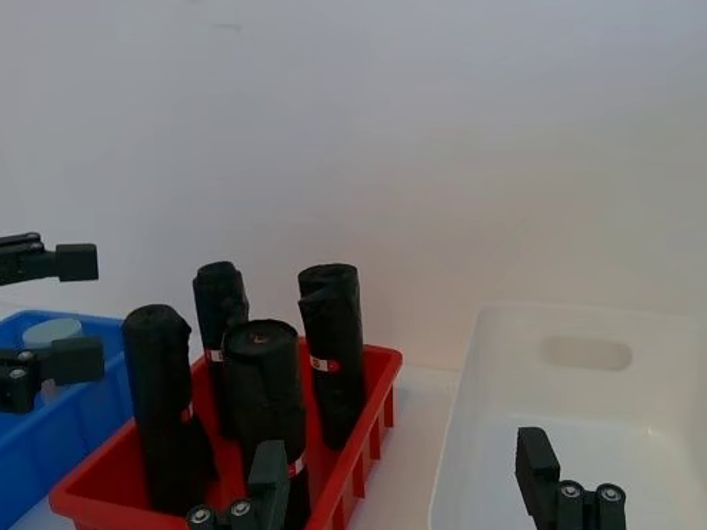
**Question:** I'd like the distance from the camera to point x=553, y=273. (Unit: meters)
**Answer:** 0.536 meters.

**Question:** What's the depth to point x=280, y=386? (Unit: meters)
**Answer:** 0.342 meters.

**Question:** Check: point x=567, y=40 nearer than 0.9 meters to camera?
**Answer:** Yes.

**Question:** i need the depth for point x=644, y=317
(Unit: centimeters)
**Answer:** 45.9 centimeters.

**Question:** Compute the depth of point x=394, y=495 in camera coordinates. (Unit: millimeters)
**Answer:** 441 millimeters.

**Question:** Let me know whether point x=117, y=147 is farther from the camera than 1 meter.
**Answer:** No.

